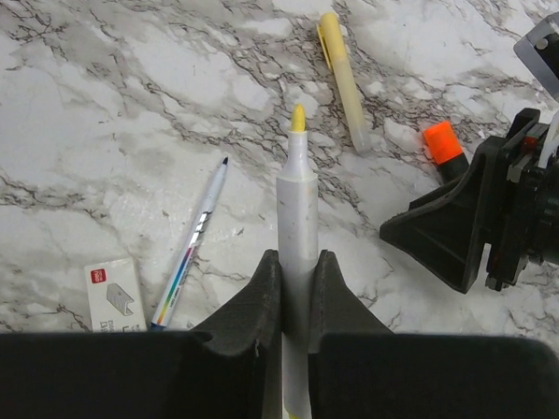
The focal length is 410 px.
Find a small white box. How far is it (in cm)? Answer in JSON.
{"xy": [115, 292], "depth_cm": 26.1}
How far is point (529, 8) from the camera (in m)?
0.42
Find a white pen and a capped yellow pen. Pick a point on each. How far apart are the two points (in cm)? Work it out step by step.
White pen: pixel (298, 195), depth ≈ 11.3 cm
Capped yellow pen: pixel (341, 77), depth ≈ 32.9 cm
Difference across the image ≈ 10.5 cm
Depth difference = 32.9 − 11.3 = 21.6 cm
Distance = √(difference across the image² + depth difference²) = √(10.5² + 21.6²) = 24.0 cm
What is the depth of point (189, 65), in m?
0.31
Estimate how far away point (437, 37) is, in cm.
38.5
